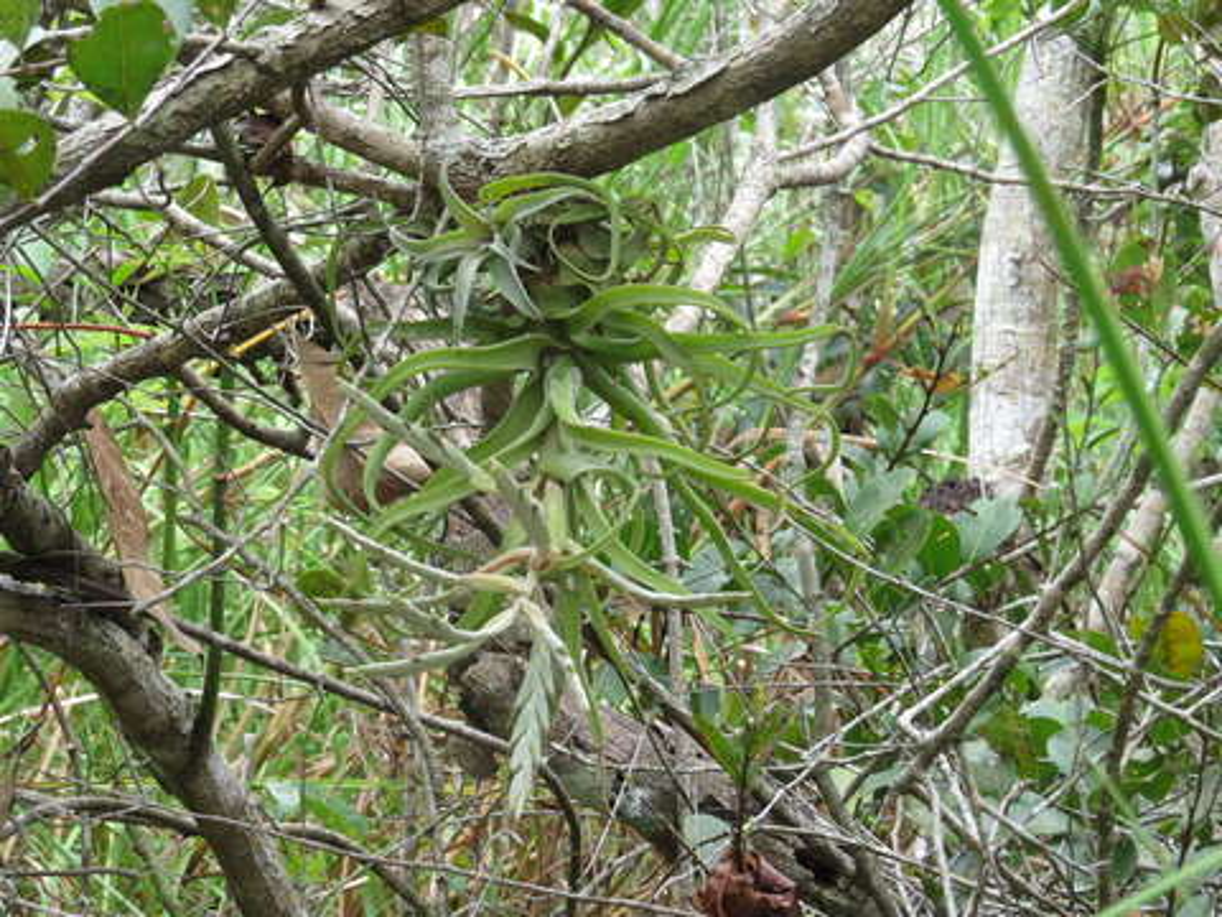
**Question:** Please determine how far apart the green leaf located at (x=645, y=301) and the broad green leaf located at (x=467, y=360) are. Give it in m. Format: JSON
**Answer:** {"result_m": 0.10}

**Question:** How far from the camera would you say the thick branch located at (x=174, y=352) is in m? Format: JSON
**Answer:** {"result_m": 1.68}

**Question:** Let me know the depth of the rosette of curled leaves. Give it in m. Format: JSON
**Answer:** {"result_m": 1.29}

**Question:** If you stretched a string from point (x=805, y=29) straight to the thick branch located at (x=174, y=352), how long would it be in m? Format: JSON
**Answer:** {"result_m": 0.56}

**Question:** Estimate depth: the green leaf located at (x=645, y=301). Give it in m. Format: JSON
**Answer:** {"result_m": 1.33}

